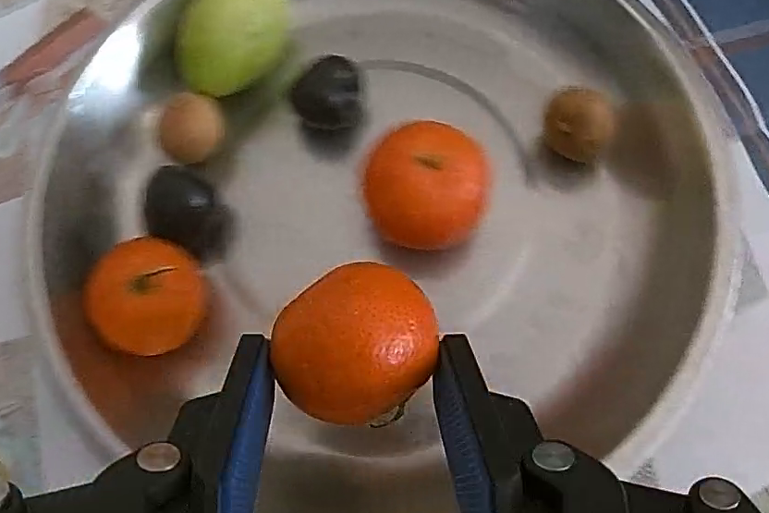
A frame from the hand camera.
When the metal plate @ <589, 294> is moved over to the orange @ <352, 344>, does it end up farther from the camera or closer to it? closer
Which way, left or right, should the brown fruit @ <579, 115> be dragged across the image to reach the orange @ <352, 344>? left
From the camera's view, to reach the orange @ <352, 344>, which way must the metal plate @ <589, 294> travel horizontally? left
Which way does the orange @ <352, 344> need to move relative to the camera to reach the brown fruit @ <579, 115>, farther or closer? farther
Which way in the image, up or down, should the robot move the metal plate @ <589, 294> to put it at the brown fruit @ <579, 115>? up
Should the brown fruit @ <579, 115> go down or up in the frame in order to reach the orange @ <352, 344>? down
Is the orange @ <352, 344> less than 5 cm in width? yes
